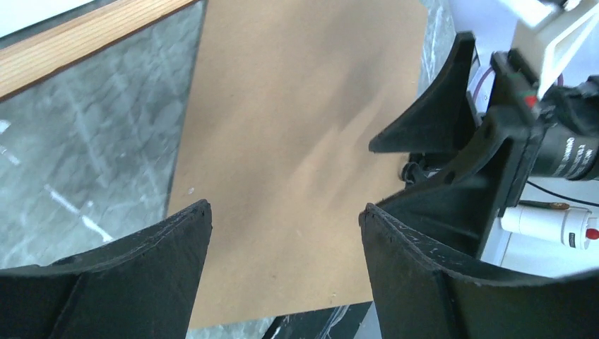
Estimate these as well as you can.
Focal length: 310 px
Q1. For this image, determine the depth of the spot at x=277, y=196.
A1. Relative to the camera, the spot at x=277, y=196 sits at a depth of 28.6 centimetres.

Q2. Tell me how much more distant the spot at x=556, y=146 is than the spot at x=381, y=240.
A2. The depth of the spot at x=556, y=146 exceeds that of the spot at x=381, y=240 by 6.0 centimetres.

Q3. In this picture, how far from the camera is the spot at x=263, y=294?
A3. Seen from the camera, the spot at x=263, y=294 lies at a depth of 28.1 centimetres.

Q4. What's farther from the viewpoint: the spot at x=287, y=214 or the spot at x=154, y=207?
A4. For the spot at x=287, y=214 versus the spot at x=154, y=207, the deeper object is the spot at x=287, y=214.

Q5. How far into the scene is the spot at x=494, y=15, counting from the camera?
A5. The estimated depth of the spot at x=494, y=15 from the camera is 54.6 centimetres.

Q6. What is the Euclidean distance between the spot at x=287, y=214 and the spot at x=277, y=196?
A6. The spot at x=287, y=214 and the spot at x=277, y=196 sit about 2.2 centimetres from each other.

